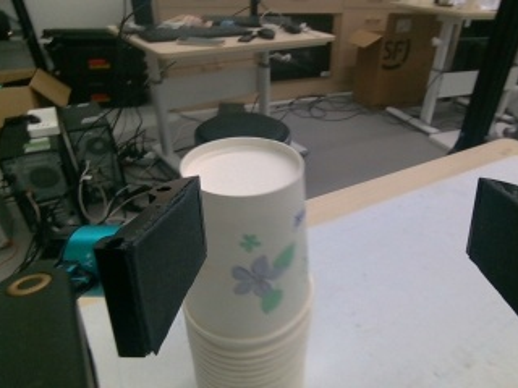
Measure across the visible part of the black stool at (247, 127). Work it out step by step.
Real size ≈ 29.6 cm
Edges: (198, 128), (287, 127)
Size in the image = √((287 - 198)² + (128 - 127)²) = 89 px
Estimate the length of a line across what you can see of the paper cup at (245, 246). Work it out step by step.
Real size ≈ 9.7 cm
Edges: (241, 137), (249, 336)
Size in the image = √((249 - 241)² + (336 - 137)²) = 199 px
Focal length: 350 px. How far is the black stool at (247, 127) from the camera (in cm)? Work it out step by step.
Depth = focal length × real size / size in the image = 350 × 29.6 / 89 = 116.4 cm
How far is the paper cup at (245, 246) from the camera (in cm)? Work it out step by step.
Depth = focal length × real size / size in the image = 350 × 9.7 / 199 = 17.1 cm
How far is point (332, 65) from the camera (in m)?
2.790
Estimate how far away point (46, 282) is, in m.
0.062
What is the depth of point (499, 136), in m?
2.103
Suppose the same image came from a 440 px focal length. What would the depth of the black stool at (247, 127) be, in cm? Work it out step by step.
Depth = focal length × real size / size in the image = 440 × 29.6 / 89 = 146.3 cm
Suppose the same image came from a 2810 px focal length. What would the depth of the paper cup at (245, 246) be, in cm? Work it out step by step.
Depth = focal length × real size / size in the image = 2810 × 9.7 / 199 = 137.0 cm
